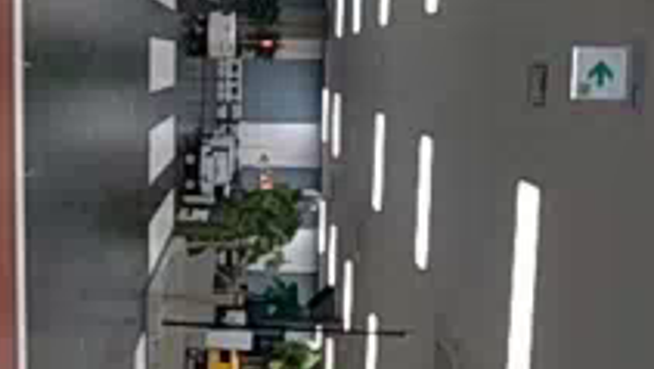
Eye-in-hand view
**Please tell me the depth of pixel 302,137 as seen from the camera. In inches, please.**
Maybe 458.4in.

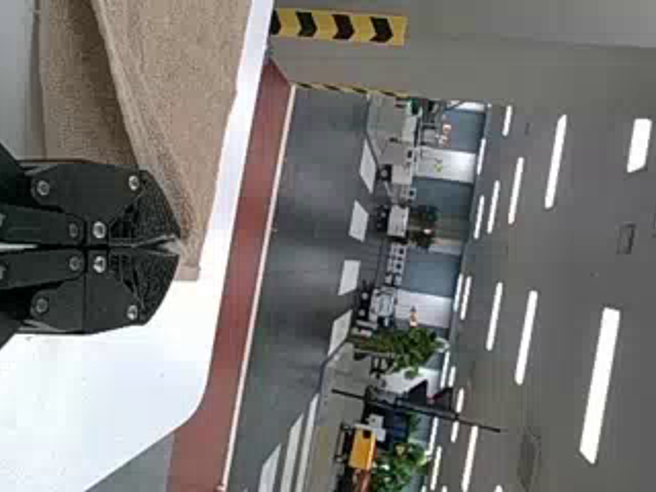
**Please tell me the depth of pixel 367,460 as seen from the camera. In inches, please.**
Maybe 346.2in.

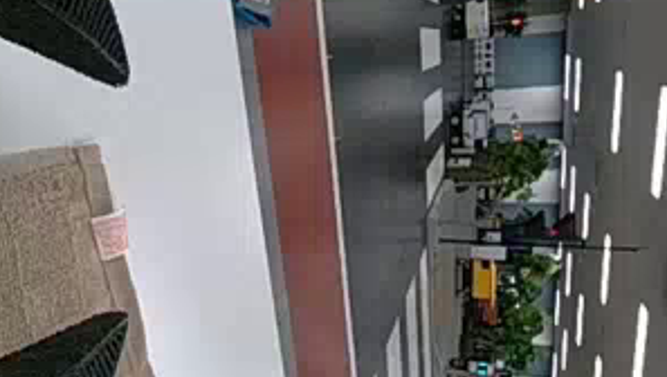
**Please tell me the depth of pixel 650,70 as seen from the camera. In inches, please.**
Maybe 242.1in.

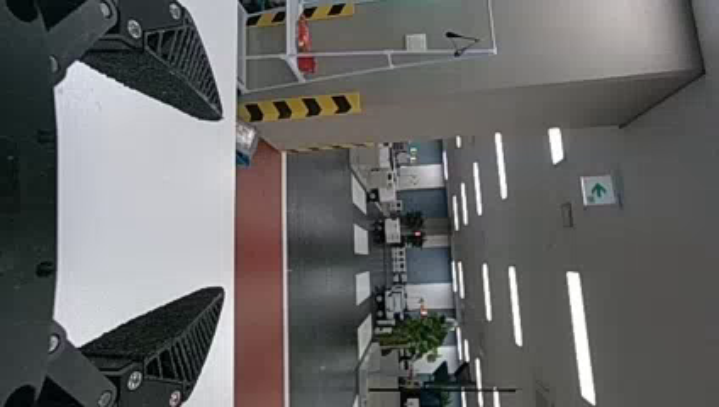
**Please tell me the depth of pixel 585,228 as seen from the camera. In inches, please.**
Maybe 137.2in.

